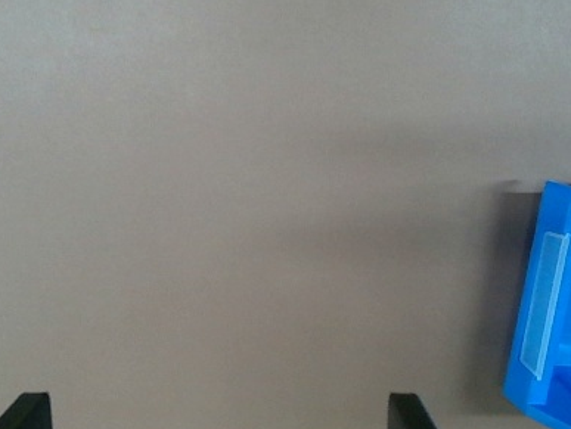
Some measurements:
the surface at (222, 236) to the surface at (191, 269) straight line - 0.051 metres
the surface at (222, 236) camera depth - 0.617 metres
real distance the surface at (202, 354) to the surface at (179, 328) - 0.042 metres
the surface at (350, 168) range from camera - 0.606 metres
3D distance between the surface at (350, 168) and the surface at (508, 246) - 0.197 metres
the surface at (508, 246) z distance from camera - 0.638 metres
